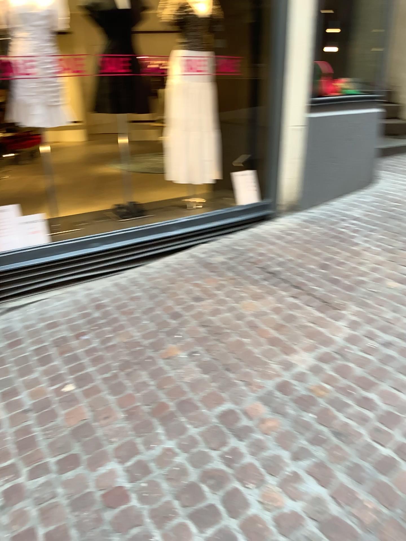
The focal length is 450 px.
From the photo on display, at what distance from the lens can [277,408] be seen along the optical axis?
200 cm

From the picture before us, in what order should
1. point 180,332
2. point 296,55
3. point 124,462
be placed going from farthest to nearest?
point 296,55 → point 180,332 → point 124,462

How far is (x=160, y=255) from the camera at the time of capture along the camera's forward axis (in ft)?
11.7

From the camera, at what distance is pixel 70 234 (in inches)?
133

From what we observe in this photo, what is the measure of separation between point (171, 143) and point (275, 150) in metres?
0.92

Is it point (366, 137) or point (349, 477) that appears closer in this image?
point (349, 477)

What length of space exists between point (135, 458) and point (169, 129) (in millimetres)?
2663

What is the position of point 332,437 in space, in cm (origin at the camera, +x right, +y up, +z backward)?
(52, -70, -182)

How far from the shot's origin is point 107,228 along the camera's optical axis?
140 inches

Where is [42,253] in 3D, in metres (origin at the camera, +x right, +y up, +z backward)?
(-1.11, 0.08, -3.11)

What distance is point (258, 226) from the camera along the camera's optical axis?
3963mm

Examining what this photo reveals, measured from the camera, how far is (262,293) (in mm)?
2895

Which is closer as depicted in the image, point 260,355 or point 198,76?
point 260,355

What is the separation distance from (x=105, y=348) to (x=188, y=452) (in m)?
0.89

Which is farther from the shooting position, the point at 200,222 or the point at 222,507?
the point at 200,222

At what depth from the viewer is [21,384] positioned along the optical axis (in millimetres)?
2273

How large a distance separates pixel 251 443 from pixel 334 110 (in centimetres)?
337

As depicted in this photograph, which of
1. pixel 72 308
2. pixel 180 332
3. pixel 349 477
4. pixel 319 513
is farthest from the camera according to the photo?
pixel 72 308

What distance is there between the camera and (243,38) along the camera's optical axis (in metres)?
3.92

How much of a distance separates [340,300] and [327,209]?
64.7 inches

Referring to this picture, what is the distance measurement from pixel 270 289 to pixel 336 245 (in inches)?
33.3

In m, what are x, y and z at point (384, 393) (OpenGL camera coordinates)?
(0.81, -0.57, -2.00)

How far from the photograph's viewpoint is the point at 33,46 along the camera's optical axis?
2.87 metres
